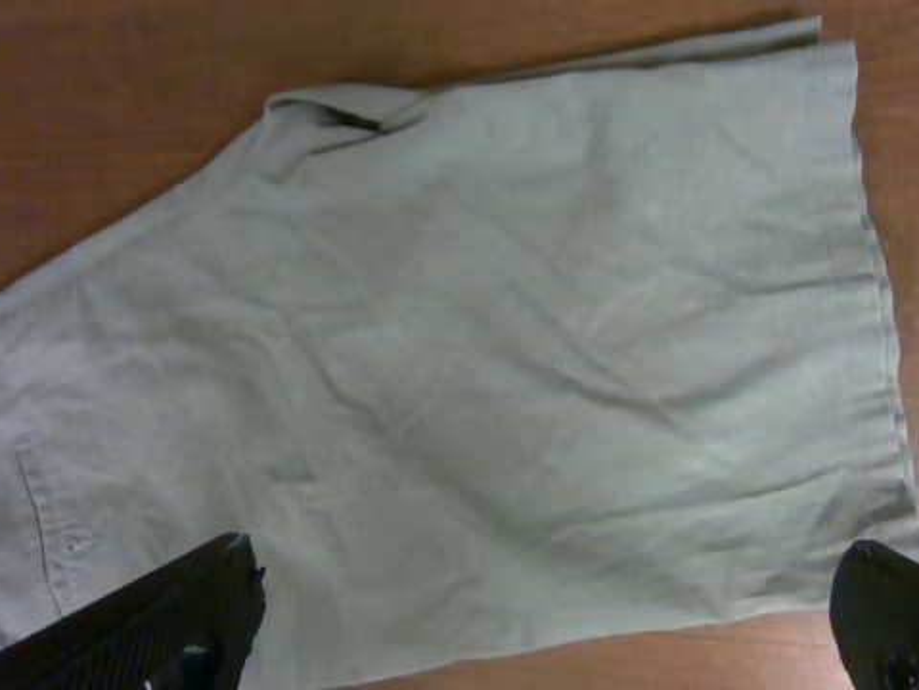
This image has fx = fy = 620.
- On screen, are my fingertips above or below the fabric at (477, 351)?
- Below
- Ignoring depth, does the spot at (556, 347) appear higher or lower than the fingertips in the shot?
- Higher
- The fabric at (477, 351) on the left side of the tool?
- Yes
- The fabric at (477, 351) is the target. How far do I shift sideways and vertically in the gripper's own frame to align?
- Left by 3.7 cm; down by 6.8 cm
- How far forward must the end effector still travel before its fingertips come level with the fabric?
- 22.1 cm
